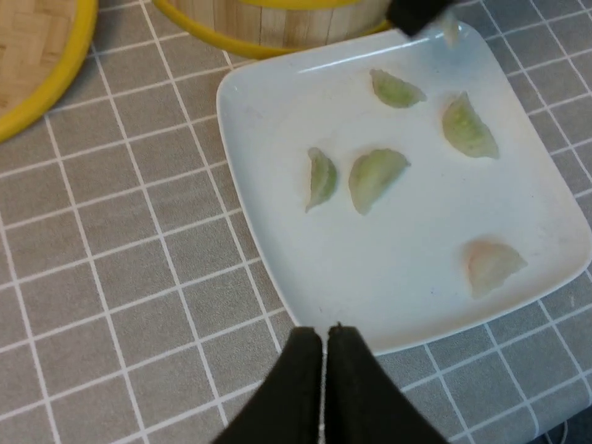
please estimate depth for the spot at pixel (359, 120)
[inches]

17.3 in.

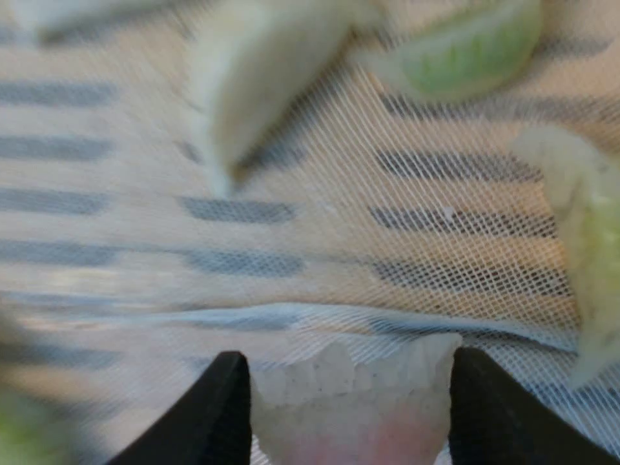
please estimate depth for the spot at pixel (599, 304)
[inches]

5.2 in.

